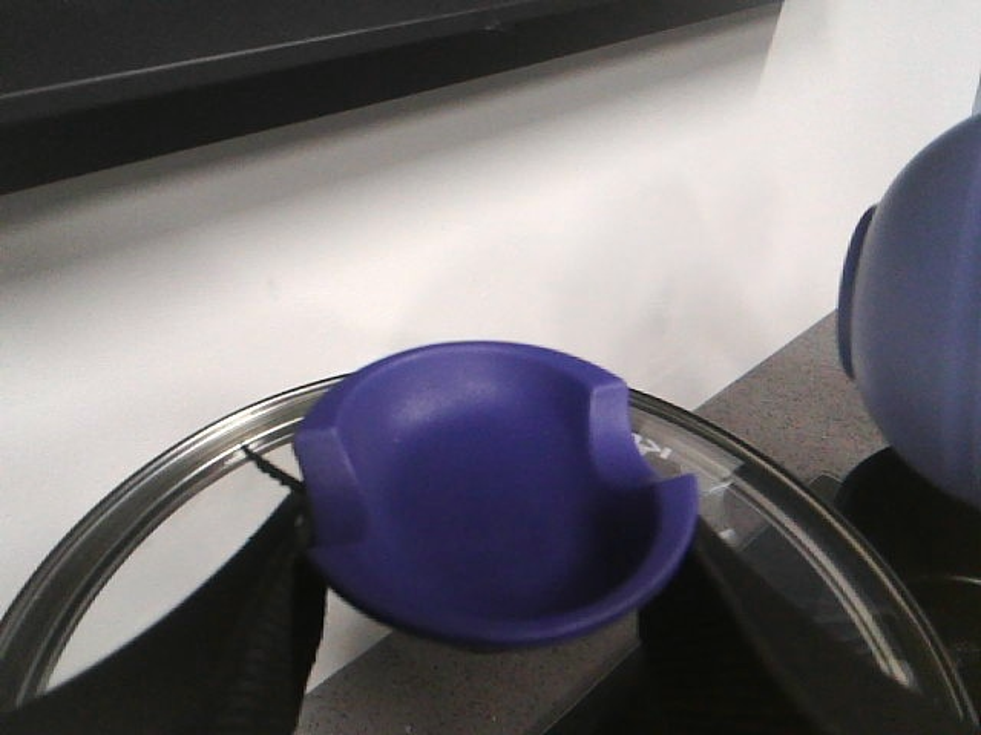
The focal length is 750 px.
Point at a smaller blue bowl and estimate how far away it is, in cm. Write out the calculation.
Position in the image: (492, 512)
Edges: (314, 519), (652, 470)
Size in the image = √((652 − 314)² + (519 − 470)²) = 342 px
Real size ≈ 4.8 cm
Depth = focal length × real size / size in the image = 750 × 4.8 / 342 = 10.5 cm
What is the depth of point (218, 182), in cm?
26.7
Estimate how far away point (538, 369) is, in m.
0.126
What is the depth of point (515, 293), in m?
0.397
